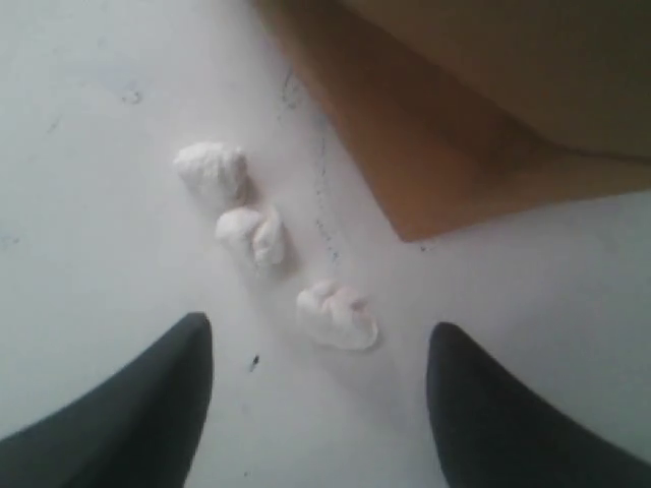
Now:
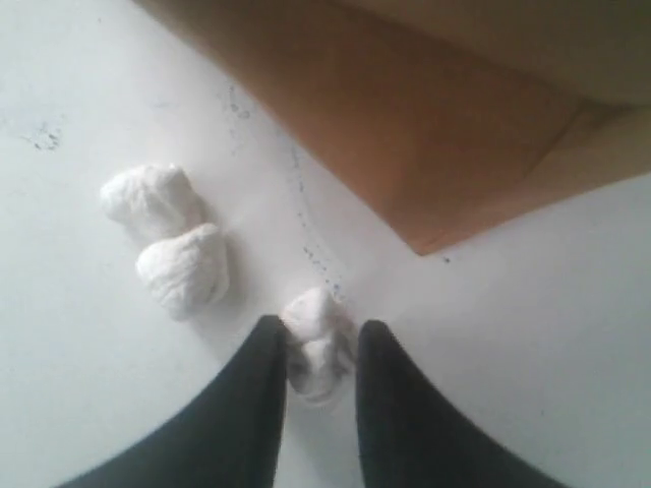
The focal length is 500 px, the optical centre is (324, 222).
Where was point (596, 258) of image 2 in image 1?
[534, 268]
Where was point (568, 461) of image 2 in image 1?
hidden
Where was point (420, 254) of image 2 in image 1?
[404, 241]
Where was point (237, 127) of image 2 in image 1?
[285, 116]
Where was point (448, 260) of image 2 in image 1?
[423, 249]
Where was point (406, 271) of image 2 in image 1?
[393, 252]
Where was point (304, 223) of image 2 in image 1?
[322, 200]
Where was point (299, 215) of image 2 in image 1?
[320, 193]
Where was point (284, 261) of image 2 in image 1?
[302, 226]
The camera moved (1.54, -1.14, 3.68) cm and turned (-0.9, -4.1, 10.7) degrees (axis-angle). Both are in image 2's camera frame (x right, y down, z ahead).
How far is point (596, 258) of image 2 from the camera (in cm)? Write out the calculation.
Match in image 1: (534, 268)
Lens distortion: small
With the camera's turn undone = (534, 268) rotated by (0.9, 4.1, -10.7) degrees = (582, 217)
Shift in y = 217 - 258 = -41 px
Pixels from centre = 217 - 222 = -5 px
Depth = (focal length * move down - pixels from centre * move ahead) / shift = (500 * (-1.14) - (-5) * 3.68) / (-41) = (-570 - (-18.4)) / (-41) = -551.6 / (-41) = 13.5 cm
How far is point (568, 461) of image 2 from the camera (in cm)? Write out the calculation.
Match in image 1: hidden, so can't triangulate
Estimated depth ≈ 13.4 cm
